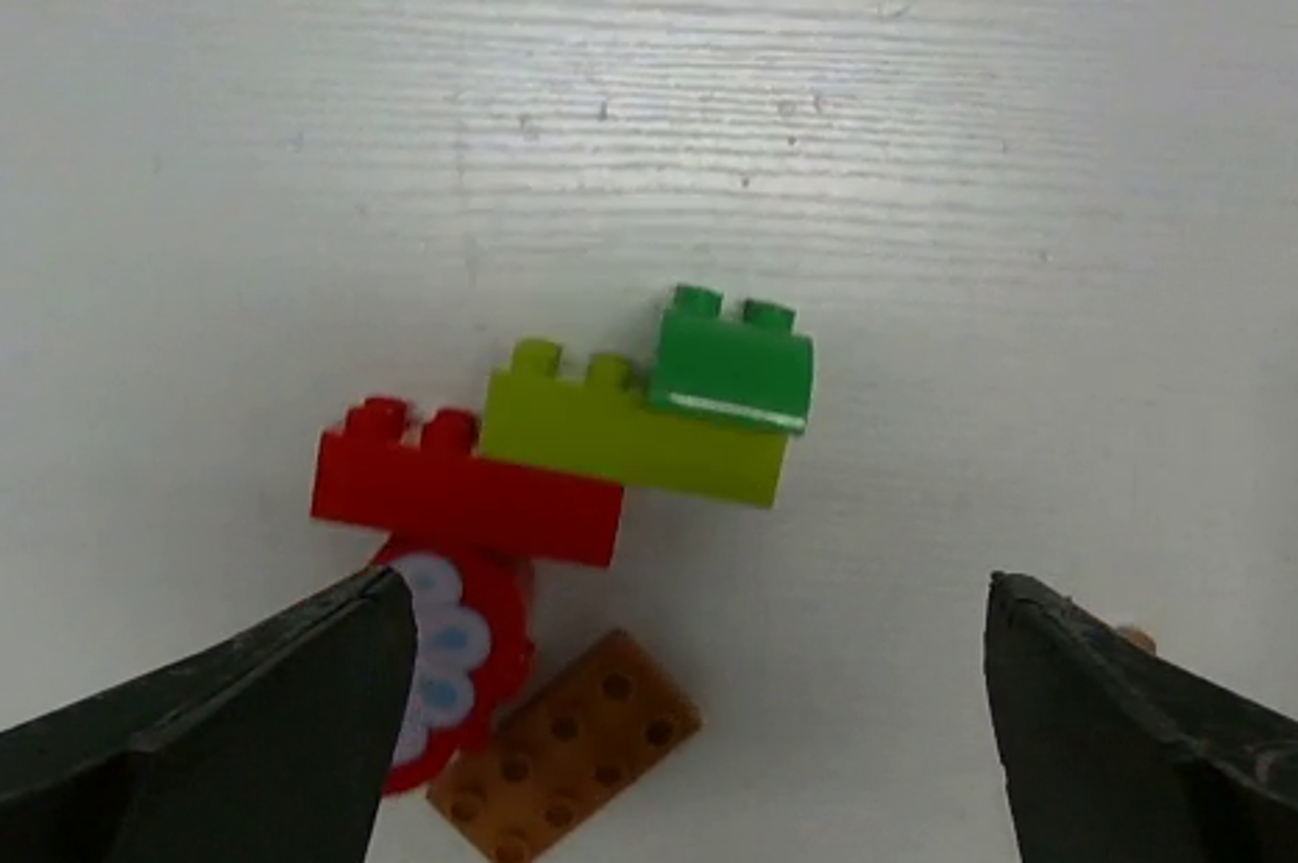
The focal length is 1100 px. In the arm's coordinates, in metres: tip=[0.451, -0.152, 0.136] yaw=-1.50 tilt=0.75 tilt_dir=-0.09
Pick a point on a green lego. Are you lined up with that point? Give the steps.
Green lego: at (591, 424)
Where the gripper would land, going straight down: (653, 495)
Offset right in the picture ≈ -0.013 m
Offset up in the picture ≈ 0.015 m
Picture right, in the arm's axes = (cos(yaw), sin(yaw)) = (cos(-1.50), sin(-1.50)) = (0.071, -0.997)
Picture up, in the arm's axes = (-sin(yaw), cos(yaw)) = (0.997, 0.071)
Move = offset right · picture right + offset up · picture up = -0.013 · (0.071, -0.997) + 0.015 · (0.997, 0.071) = (0.014, 0.014) m
Goal = tip + move = (0.451, -0.152) + (0.014, 0.014) = (0.465, -0.138) m
Distance to move = √(0.014² + 0.014²) = 0.01980 m
Lined up (within 0.02 m)? 0.01980 < 0.02, so yes
